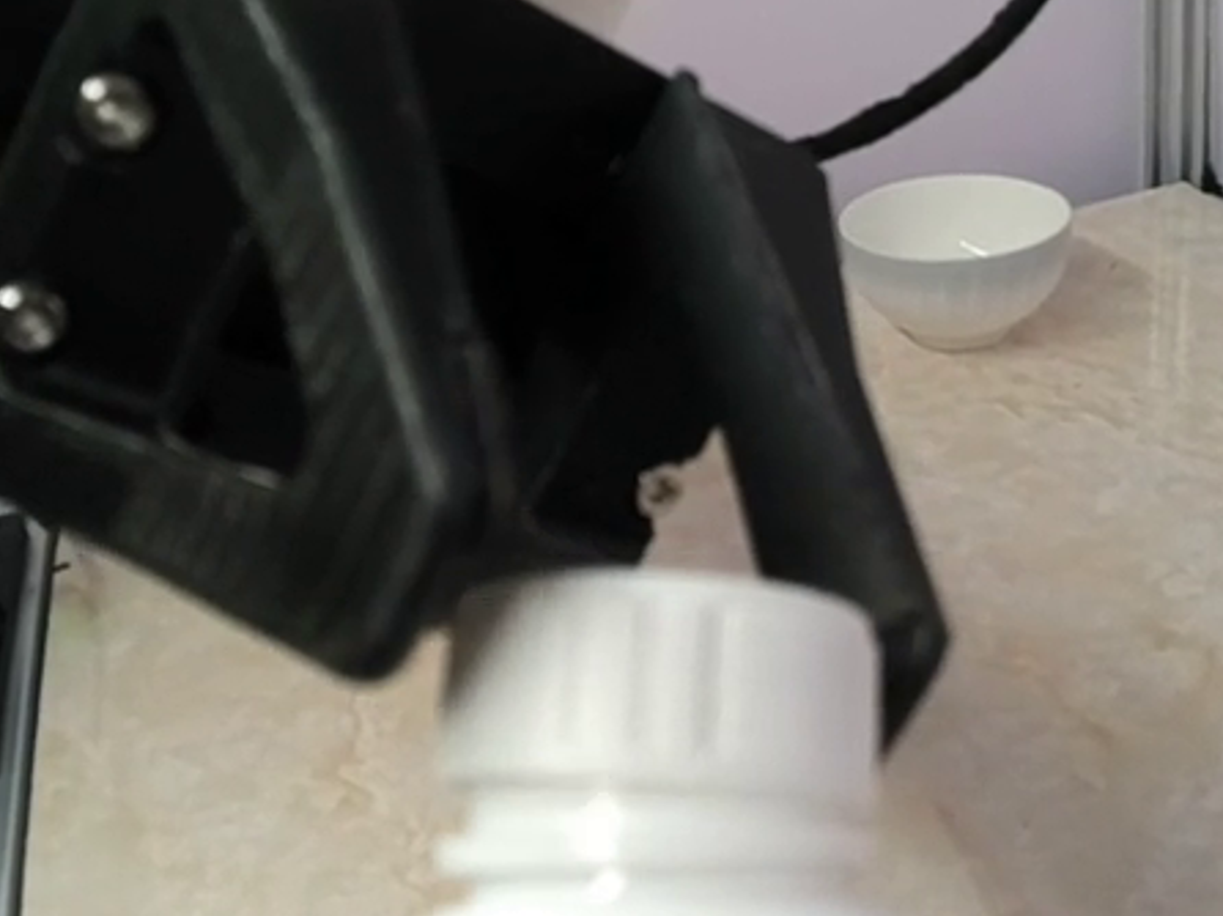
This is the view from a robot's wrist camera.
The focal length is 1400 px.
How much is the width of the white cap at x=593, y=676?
0.013 m
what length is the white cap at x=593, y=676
0.028 m
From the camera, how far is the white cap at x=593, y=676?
0.081 m
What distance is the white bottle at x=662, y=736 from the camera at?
0.080 m
